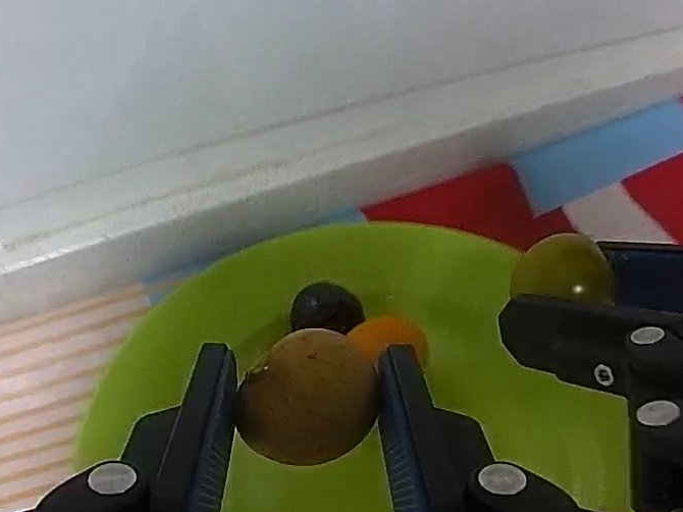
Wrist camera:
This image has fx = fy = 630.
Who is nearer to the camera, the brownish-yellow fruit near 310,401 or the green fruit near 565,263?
the brownish-yellow fruit
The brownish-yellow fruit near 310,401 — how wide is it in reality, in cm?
2.5 cm
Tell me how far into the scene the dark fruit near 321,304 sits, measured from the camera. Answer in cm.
23.5 cm
